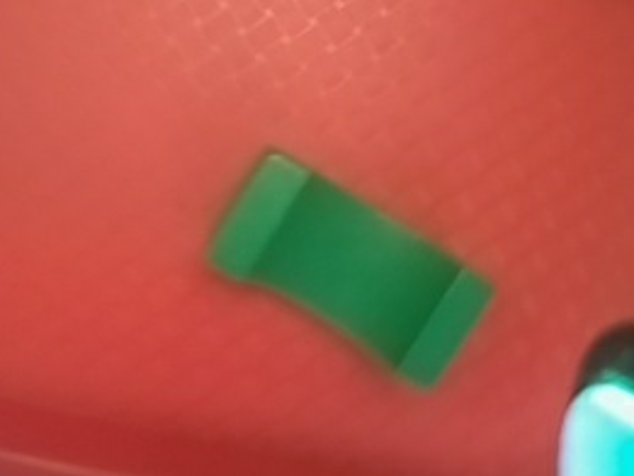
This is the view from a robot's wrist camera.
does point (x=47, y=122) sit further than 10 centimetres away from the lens Yes
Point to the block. (x=348, y=265)
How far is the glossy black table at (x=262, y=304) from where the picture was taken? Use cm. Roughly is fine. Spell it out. Not in view
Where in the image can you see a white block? No white block in view
